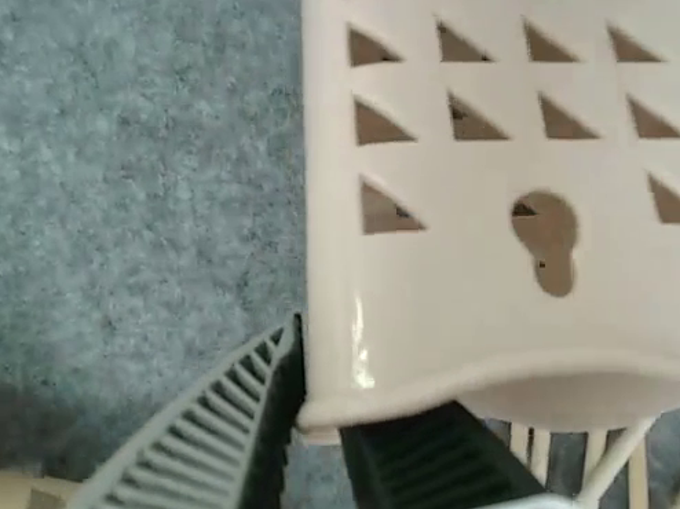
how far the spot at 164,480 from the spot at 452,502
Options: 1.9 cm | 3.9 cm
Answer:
3.9 cm
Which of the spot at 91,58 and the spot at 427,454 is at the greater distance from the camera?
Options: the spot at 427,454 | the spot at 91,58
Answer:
the spot at 91,58
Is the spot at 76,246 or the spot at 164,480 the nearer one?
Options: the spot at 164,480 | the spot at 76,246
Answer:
the spot at 164,480
